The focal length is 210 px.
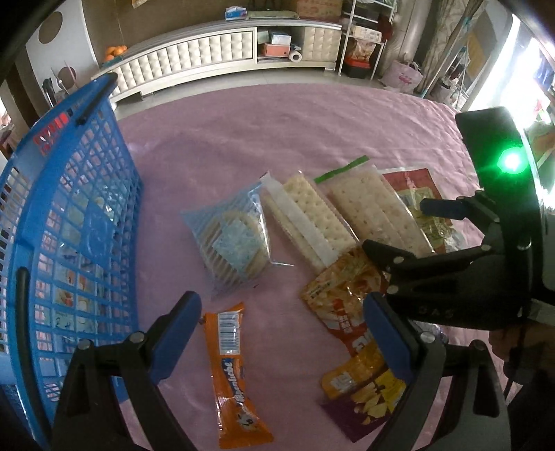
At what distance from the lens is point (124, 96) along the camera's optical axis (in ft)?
3.05

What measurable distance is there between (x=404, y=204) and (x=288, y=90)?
0.783 feet

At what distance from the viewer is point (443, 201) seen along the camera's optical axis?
15.4 centimetres

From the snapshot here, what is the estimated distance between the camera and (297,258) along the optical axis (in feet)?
0.54

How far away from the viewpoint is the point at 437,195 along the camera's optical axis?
0.19m

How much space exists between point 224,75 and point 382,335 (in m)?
1.60

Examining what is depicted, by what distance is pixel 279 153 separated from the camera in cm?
21.0

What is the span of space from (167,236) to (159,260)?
0.02 m

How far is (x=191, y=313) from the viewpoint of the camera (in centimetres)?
9.5

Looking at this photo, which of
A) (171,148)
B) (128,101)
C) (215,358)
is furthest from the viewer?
(128,101)

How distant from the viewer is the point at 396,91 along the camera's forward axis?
45.00 inches

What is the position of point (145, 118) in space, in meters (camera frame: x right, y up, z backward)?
(-0.211, 0.178, -0.245)

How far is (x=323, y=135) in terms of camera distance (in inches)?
8.99

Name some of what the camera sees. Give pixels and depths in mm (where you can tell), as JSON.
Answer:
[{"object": "red-orange snack pouch", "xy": [340, 298], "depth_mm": 147}, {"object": "blue basket", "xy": [69, 207]}, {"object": "orange bar", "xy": [231, 375], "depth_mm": 111}, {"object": "yellow-purple chips pouch", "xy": [364, 392], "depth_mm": 114}, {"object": "white strip", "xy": [305, 222], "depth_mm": 173}]

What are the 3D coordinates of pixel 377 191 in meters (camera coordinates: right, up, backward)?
(0.091, 0.039, -0.185)

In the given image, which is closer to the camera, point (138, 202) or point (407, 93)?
point (138, 202)

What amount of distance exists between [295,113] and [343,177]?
117 mm

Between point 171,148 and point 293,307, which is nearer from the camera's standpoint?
point 293,307
